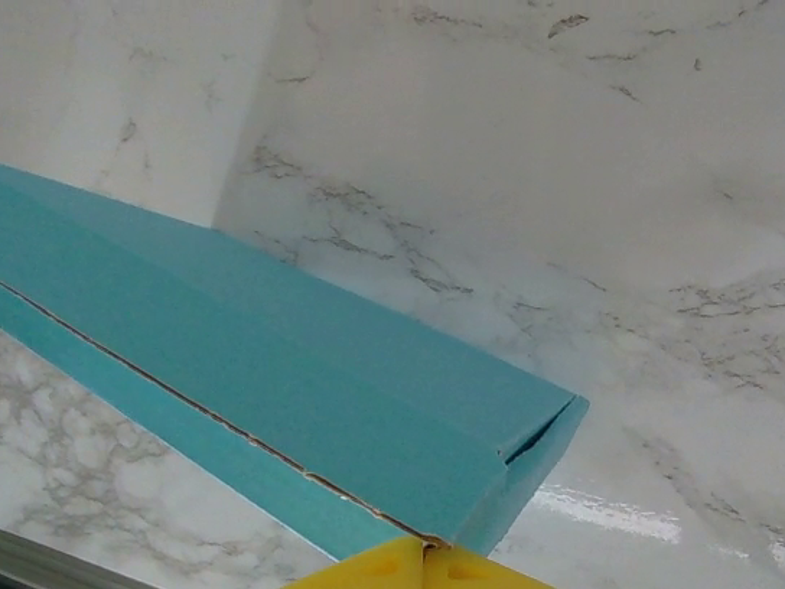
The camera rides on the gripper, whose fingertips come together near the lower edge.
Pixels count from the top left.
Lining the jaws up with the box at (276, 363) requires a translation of 1.2 in to the left and 0.7 in up.
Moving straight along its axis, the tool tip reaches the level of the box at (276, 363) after 1.6 in.
